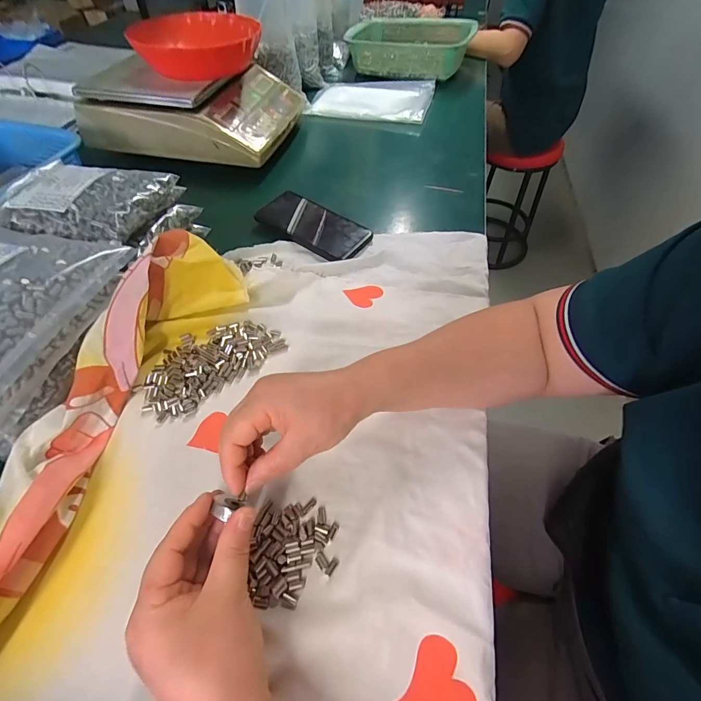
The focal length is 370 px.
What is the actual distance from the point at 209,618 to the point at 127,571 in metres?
0.115

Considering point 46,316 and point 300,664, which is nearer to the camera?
point 300,664

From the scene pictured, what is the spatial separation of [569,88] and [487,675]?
1574 millimetres

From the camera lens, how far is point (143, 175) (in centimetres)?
43.8

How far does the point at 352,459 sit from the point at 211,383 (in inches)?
6.27

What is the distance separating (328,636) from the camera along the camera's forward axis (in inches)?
9.65

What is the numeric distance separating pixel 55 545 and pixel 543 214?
1879mm

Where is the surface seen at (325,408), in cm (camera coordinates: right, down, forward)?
(-1.7, 4.1, 25.8)

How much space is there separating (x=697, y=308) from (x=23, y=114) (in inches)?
45.26

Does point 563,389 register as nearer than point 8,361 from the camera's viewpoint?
No

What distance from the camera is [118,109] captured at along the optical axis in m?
0.585

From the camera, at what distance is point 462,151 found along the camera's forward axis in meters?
0.690

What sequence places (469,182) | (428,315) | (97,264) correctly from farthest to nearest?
(469,182), (428,315), (97,264)

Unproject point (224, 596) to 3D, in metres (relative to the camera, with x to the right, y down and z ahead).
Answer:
(-0.071, 0.140, 0.210)

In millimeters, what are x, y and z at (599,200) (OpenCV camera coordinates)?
(1107, -663, 1665)

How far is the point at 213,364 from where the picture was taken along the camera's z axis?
380 mm

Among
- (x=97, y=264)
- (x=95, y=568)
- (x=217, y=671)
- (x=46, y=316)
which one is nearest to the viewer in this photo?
(x=217, y=671)

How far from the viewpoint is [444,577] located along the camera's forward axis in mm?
270

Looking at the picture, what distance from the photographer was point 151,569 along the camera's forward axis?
21.3cm

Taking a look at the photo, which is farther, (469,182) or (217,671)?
(469,182)

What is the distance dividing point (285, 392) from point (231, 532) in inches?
3.62

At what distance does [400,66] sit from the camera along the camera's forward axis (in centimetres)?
90.3

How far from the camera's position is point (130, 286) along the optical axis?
1.165 feet
